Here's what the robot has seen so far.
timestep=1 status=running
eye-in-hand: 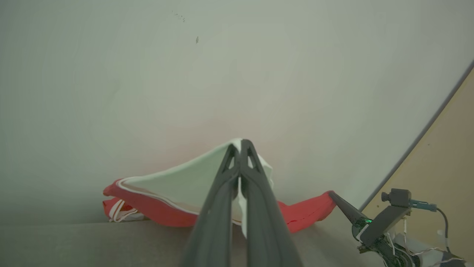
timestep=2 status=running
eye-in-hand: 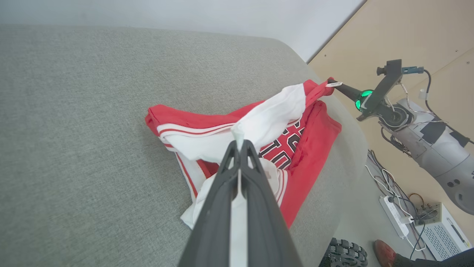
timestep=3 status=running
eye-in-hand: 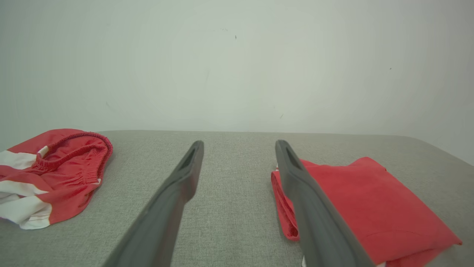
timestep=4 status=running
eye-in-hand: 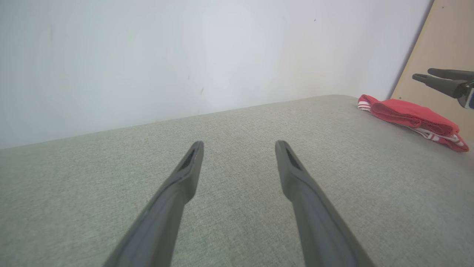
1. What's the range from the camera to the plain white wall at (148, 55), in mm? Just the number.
372
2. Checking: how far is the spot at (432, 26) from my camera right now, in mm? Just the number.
809
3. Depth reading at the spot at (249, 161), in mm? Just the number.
209
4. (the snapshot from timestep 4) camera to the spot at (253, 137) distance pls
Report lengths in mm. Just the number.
260
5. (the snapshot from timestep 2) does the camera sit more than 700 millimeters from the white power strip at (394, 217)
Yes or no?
yes
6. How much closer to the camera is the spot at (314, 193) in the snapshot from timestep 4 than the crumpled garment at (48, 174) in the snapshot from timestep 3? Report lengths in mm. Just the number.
187
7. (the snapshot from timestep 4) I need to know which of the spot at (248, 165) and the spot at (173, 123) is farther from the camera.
spot at (173, 123)
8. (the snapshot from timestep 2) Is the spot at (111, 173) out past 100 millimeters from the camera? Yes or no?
yes
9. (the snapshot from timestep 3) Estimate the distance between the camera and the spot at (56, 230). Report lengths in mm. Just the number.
209
